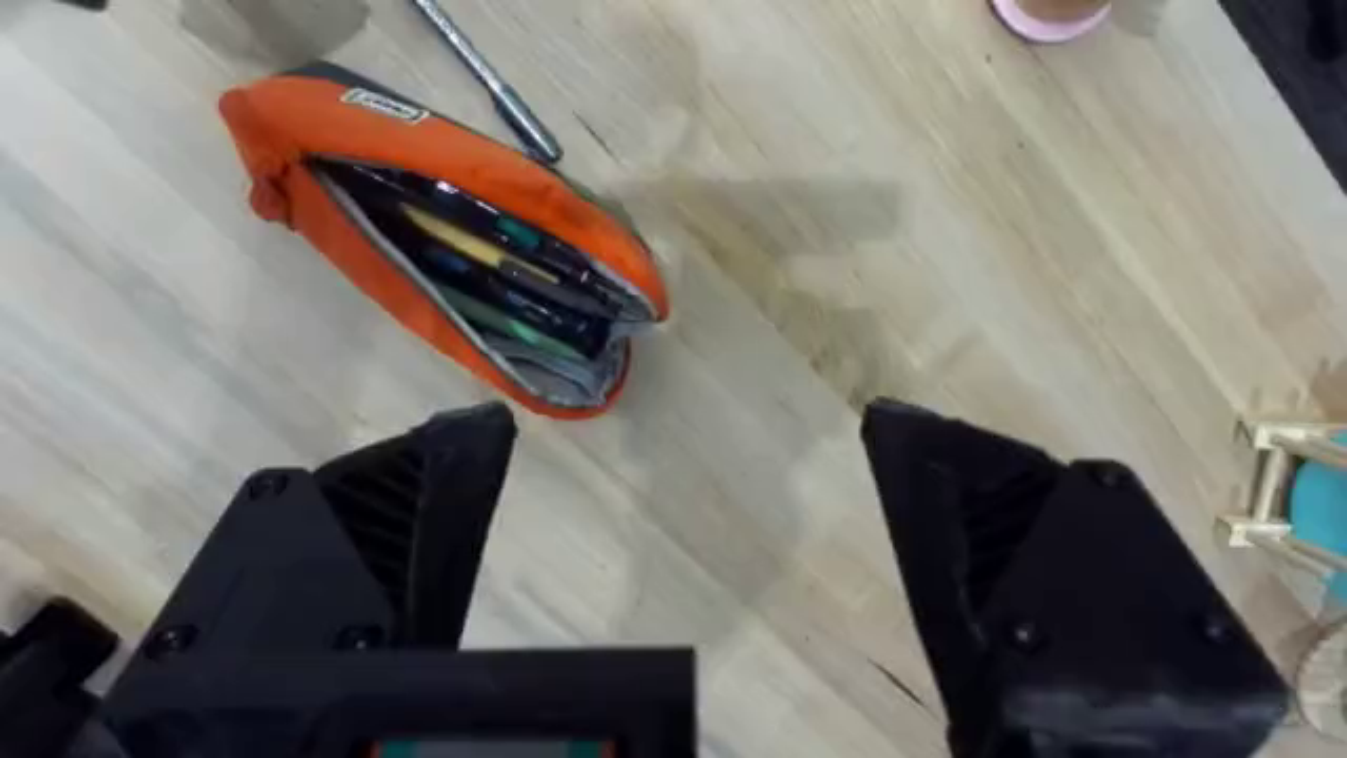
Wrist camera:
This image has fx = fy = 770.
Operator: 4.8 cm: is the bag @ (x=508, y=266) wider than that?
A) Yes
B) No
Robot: A
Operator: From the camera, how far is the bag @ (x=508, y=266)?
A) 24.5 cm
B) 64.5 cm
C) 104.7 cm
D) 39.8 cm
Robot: D
